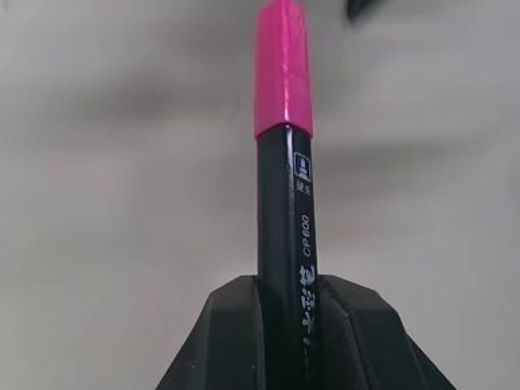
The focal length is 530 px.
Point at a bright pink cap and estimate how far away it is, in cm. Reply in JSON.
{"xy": [281, 96], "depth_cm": 10.7}
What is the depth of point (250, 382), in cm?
6.5
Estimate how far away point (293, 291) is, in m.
0.090
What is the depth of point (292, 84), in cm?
10.9
